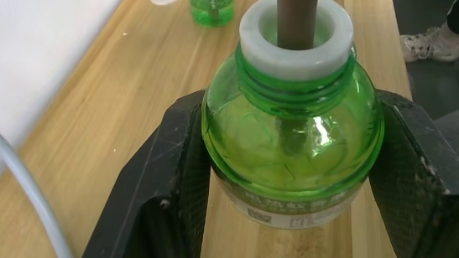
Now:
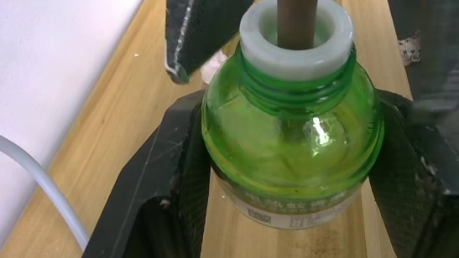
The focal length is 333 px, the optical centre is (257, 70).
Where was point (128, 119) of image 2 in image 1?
[110, 99]
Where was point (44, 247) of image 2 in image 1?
[7, 229]
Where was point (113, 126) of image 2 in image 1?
[94, 105]
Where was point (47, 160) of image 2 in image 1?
[19, 139]
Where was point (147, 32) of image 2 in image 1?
[138, 11]
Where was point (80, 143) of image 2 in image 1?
[58, 122]
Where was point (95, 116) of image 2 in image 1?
[76, 95]
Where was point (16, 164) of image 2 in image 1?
out of view
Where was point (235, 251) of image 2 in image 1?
[211, 244]
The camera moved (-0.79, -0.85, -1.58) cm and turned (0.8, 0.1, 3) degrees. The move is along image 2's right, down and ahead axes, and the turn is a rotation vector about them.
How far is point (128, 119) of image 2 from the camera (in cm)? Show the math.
In image 1: (110, 99)
Lens distortion: small
Without the rotation = (110, 99) rotated by (-0.8, -0.1, -3) degrees = (111, 111)
Disparity in x = 111 − 128 = -17 px
Pixels from centre = 111 − 257 = -146 px
Depth = (focal length × move right − pixels from centre × move ahead) / disparity = (333 × (-0.79) − (-146) × (-1.58)) / (-17) = (-263.07 − 230.68) / (-17) = -493.75 / (-17) = 29.0 cm
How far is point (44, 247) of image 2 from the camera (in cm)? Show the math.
In image 1: (7, 229)
Lens distortion: small
Without the rotation = (7, 229) rotated by (-0.8, -0.1, -3) degrees = (13, 248)
Disparity in x = 13 − 44 = -31 px
Pixels from centre = 13 − 257 = -244 px
Depth = (focal length × move right − pixels from centre × move ahead) / disparity = (333 × (-0.79) − (-244) × (-1.58)) / (-31) = (-263.07 − 385.52) / (-31) = -648.59 / (-31) = 20.9 cm
